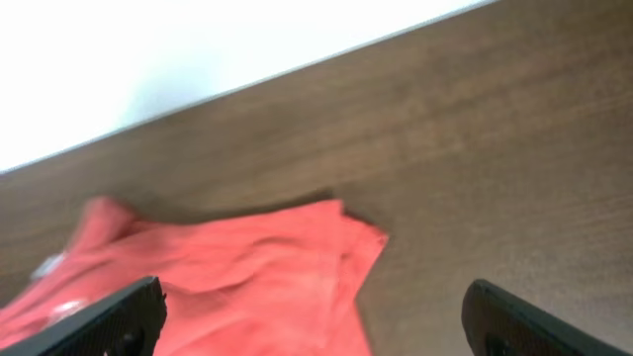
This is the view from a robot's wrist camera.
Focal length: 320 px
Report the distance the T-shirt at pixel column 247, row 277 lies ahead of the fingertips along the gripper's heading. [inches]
~6.9 in
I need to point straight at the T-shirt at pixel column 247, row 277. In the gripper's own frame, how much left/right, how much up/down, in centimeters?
6.7 cm to the left; 15.2 cm down
